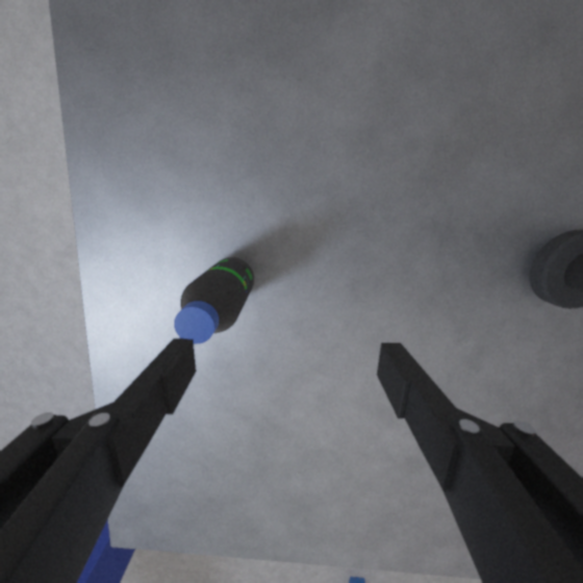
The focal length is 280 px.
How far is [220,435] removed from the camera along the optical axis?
40.6 cm

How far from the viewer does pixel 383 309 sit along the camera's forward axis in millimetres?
345

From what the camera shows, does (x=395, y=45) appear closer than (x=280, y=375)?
Yes

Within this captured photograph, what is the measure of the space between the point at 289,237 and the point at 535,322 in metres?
0.33

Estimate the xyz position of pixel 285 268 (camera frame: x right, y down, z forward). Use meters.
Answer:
(-0.007, -0.028, 0.330)

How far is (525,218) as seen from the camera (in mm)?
310

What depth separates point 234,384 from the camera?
380 mm

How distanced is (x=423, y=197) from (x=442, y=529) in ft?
1.76

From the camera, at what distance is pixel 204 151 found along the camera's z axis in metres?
0.29

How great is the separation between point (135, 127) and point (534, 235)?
1.482 ft

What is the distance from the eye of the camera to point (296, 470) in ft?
1.40

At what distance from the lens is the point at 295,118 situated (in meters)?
0.28

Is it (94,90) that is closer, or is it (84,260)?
(94,90)

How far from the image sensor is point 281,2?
0.25m

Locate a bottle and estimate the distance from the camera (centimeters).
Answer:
(213,300), 22.1 centimeters

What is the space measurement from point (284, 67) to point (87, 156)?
0.736 ft

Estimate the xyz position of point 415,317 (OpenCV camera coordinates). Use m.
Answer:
(0.156, 0.032, 0.347)
